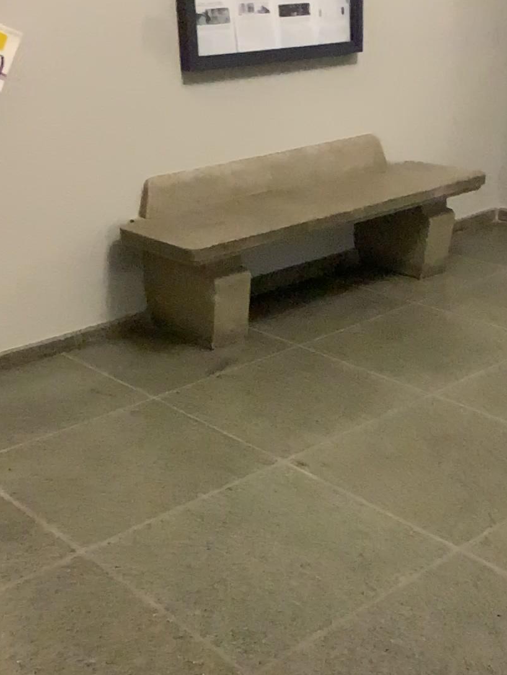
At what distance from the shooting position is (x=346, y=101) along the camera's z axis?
15.1ft

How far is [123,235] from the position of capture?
12.9 feet

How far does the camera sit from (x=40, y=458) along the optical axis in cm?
305

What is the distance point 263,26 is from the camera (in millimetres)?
4178

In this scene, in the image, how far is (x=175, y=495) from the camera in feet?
9.15

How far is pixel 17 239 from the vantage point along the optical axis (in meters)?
3.70

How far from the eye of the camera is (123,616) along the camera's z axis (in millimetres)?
2275

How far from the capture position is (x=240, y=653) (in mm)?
2128

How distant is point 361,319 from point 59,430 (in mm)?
1434

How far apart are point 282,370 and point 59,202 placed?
105cm

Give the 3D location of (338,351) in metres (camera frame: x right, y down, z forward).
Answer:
(0.32, 0.06, 3.78)

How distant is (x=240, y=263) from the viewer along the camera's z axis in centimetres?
397

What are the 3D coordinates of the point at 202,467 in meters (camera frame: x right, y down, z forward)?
(-0.15, 0.39, 2.94)

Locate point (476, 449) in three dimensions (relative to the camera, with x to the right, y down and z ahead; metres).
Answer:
(0.68, 0.34, 2.97)
